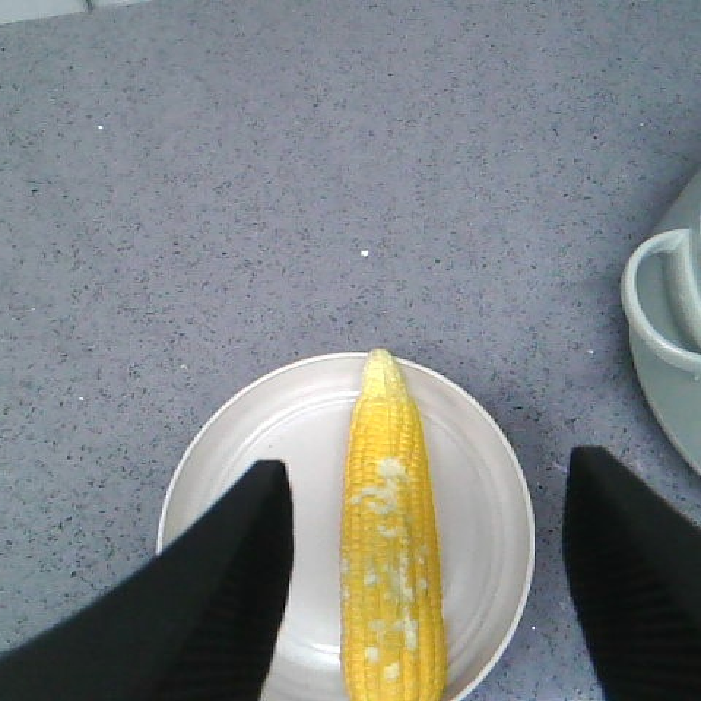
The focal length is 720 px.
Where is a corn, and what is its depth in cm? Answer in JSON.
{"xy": [393, 646], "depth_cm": 33.4}
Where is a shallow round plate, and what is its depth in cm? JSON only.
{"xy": [289, 416], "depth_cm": 41.7}
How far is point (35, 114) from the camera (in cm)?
52.1
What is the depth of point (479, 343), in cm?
45.3
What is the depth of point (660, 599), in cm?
8.1
